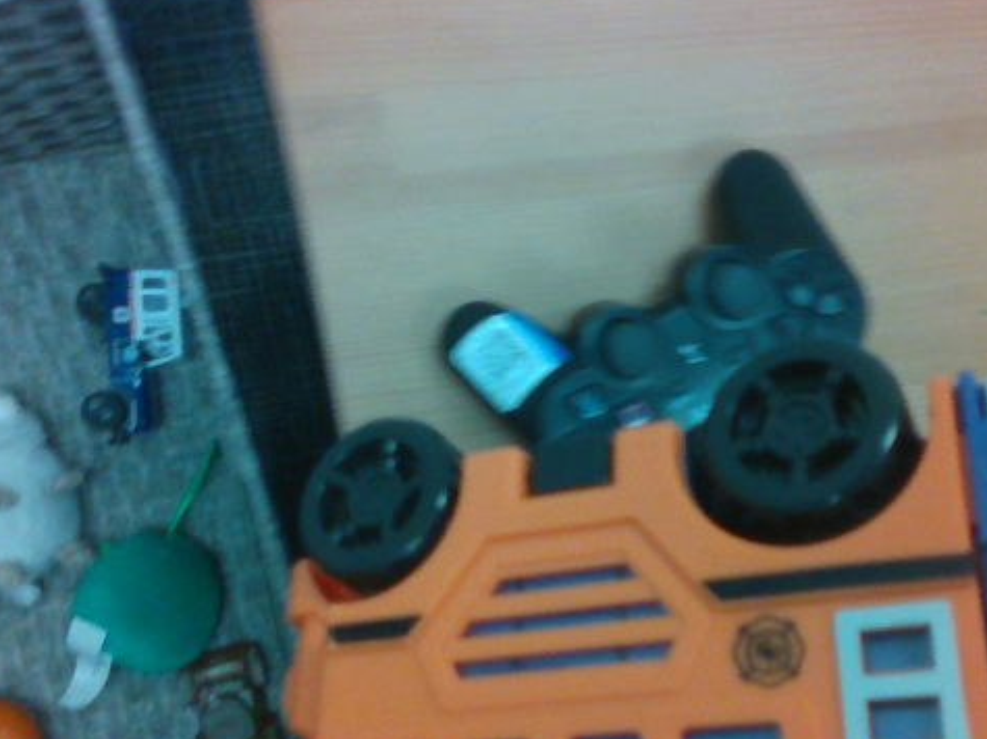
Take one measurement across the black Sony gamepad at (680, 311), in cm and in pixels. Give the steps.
Actual size: about 13.1 cm
Edges: (499, 413), (826, 231)
Size in pixels = sqrt((826 - 499)^2 + (413 - 231)^2) = 374 px
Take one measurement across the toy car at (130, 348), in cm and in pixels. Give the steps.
Actual size: about 11.3 cm
Edges: (128, 271), (134, 435)
Size in pixels = sqrt((134 - 128)^2 + (435 - 271)^2) = 164 px
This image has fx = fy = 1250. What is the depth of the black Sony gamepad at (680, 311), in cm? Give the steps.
Depth = focal length * actual size / size in pixels = 1250 * 13.1 / 374 = 43.8 cm
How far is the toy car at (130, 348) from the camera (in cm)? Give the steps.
Depth = focal length * actual size / size in pixels = 1250 * 11.3 / 164 = 86.1 cm
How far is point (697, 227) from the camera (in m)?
0.484
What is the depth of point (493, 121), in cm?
47.5
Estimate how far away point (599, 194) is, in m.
0.480
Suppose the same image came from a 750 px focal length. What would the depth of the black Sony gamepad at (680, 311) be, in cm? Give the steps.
Depth = focal length * actual size / size in pixels = 750 * 13.1 / 374 = 26.3 cm
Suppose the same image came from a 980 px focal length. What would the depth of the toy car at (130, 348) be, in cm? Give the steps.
Depth = focal length * actual size / size in pixels = 980 * 11.3 / 164 = 67.5 cm
